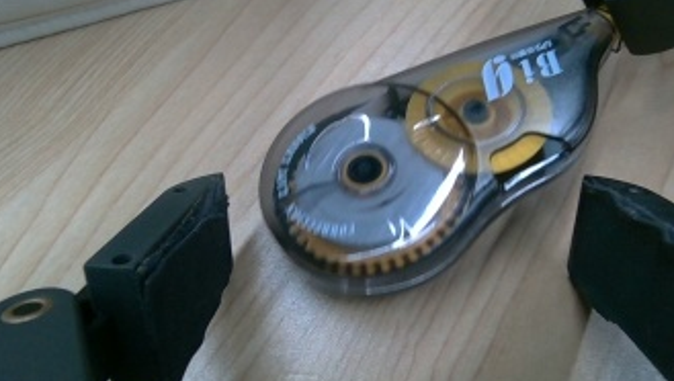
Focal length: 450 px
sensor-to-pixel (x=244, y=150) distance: 0.121 m
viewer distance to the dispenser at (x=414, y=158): 0.085 m
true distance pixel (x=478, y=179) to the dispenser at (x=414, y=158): 0.013 m
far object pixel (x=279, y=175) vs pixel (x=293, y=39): pixel (x=293, y=39)
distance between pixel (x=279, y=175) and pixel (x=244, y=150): 0.028 m
